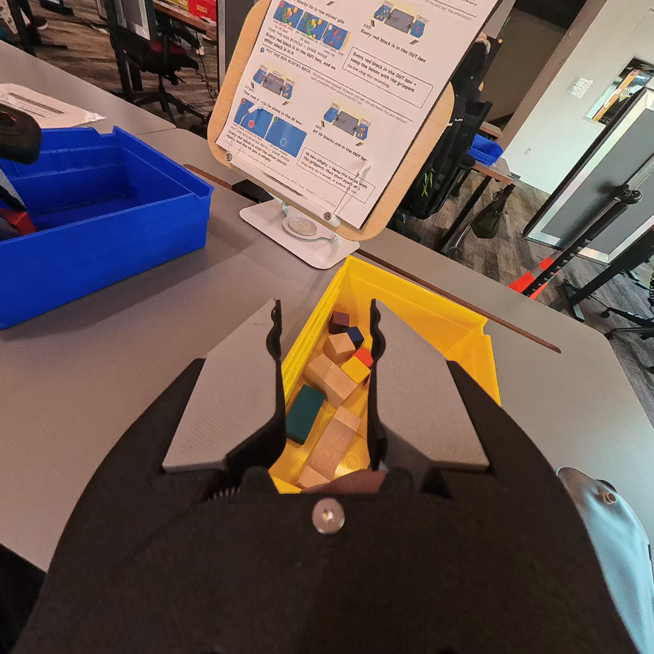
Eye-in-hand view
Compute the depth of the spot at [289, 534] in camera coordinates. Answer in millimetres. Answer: Approx. 47 millimetres.
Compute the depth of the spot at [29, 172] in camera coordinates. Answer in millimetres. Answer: Approx. 376 millimetres.
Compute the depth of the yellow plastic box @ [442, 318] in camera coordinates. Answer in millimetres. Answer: Approx. 394 millimetres.
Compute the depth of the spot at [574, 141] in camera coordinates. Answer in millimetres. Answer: Approx. 4811 millimetres.
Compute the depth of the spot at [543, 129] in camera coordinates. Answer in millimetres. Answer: Approx. 4898 millimetres.
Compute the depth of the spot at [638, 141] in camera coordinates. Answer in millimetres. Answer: Approx. 562 millimetres.
